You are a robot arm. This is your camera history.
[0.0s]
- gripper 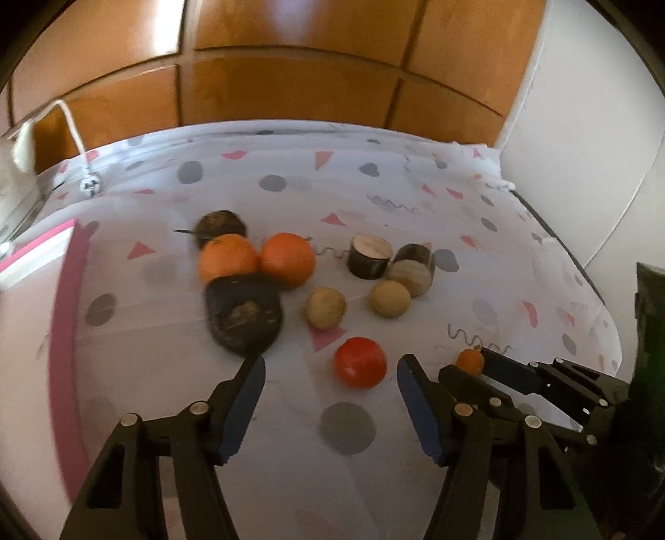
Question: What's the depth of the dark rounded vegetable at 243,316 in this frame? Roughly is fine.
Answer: 0.13 m

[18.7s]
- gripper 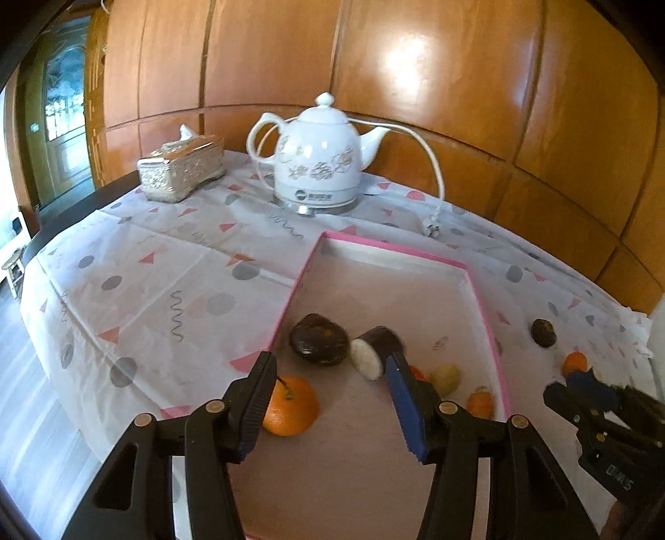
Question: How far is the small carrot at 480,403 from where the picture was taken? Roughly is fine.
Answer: 0.16 m

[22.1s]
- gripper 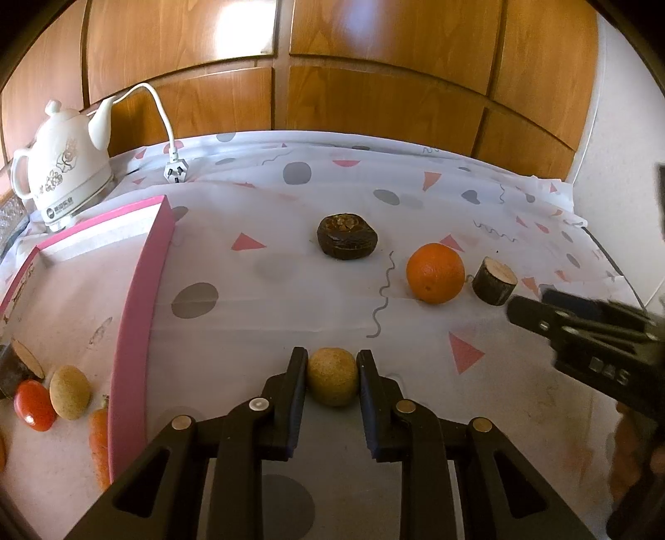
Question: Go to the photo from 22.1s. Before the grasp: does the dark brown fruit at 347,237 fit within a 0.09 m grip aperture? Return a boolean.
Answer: true

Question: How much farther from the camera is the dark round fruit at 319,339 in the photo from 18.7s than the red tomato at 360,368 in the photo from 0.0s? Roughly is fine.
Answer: 0.05 m

